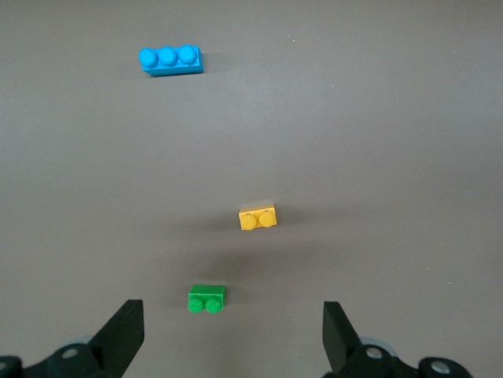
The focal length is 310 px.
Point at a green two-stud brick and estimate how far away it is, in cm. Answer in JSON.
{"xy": [206, 299], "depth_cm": 54.6}
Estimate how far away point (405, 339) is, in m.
0.598
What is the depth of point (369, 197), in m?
0.556
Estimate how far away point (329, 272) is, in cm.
57.8
